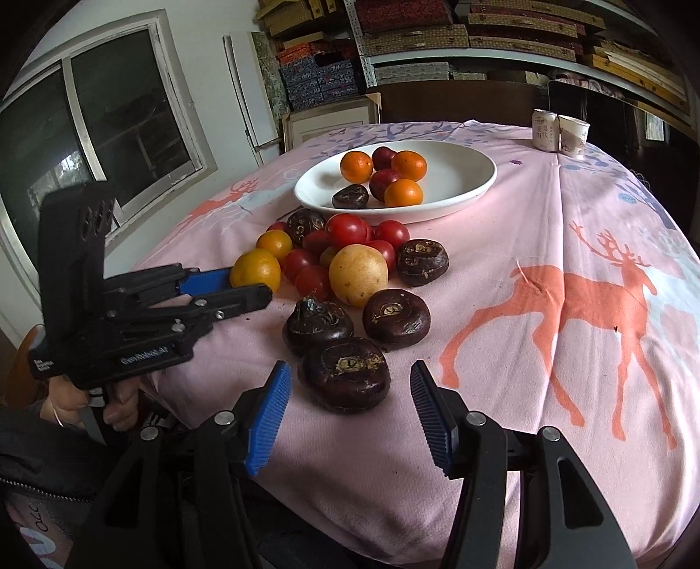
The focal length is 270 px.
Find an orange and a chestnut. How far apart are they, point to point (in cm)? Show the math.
Orange: at (407, 163), depth ≈ 30.0 cm
Chestnut: at (394, 314), depth ≈ 15.7 cm
Difference across the image ≈ 18.3 cm
Depth difference = 30.0 - 15.7 = 14.3 cm
Total distance = sqrt(difference across the image^2 + depth difference^2) = sqrt(18.3^2 + 14.3^2) = 23.2 cm
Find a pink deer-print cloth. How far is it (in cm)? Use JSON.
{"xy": [565, 307], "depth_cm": 14.6}
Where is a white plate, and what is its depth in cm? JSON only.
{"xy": [460, 172], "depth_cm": 31.6}
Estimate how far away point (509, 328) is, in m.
0.15
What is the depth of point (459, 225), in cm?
24.7
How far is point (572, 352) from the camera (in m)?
0.12
